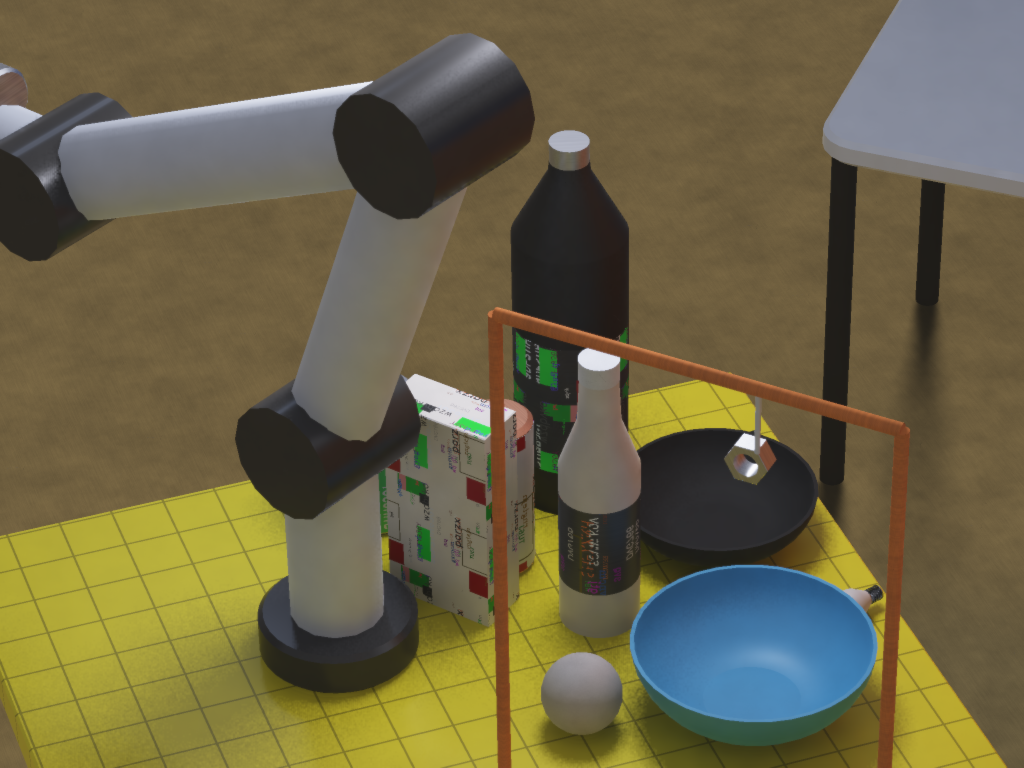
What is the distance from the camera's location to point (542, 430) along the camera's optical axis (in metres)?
3.00

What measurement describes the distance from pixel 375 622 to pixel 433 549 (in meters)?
0.08

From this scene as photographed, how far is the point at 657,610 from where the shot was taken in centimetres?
286.8

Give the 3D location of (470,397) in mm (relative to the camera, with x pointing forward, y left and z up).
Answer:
(2869, 30, -10)

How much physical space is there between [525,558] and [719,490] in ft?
0.58

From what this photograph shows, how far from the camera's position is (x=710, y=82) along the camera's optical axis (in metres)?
5.19

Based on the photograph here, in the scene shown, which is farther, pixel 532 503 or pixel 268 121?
pixel 532 503

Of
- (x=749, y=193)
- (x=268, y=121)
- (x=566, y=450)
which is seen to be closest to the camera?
(x=268, y=121)

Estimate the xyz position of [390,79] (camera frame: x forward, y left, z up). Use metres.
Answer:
(2.535, 0.078, 0.195)

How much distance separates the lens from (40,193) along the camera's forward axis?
2.78 meters

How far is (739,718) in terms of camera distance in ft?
9.03

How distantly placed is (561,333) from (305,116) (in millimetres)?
277

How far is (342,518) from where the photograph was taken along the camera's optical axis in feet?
9.20

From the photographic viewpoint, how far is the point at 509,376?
15.283ft

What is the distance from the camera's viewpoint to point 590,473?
9.297ft

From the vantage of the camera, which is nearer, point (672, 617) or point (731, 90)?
point (672, 617)

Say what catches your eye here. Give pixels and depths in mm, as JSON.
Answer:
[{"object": "box", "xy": [451, 504], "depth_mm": 2882}, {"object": "bottle", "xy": [567, 291], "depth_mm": 2915}]

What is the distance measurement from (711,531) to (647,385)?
1632 mm
